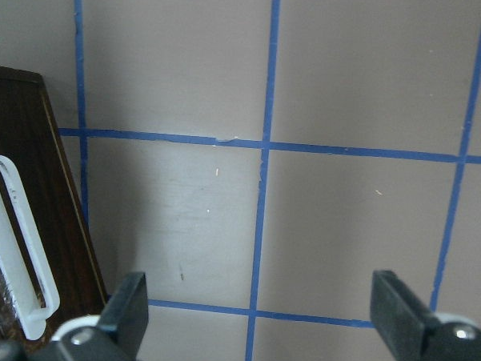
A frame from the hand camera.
Operator: Along the line the hand is pointing, how far ahead of the fingertips does the white handle @ (31, 314) lie? Reply in plain English.
Robot: About 18.1 centimeters along the axis.
Operator: Is the white handle @ (31, 314) sitting left or right of the fingertips? Reply in plain English.
Robot: Left, no doubt.
